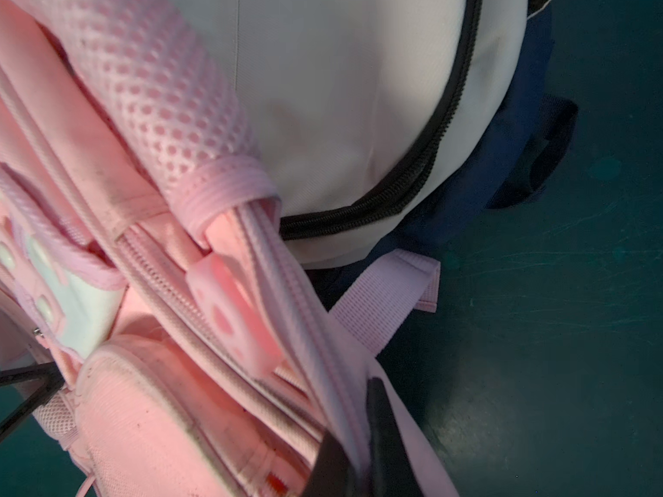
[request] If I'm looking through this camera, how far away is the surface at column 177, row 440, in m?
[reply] I'd estimate 0.109 m.
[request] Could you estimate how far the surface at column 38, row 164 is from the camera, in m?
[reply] Estimated at 0.086 m.
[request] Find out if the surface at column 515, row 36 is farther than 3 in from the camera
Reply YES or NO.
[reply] YES
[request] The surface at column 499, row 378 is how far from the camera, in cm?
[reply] The depth is 20.4 cm.
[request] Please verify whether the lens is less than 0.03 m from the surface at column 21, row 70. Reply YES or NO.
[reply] NO
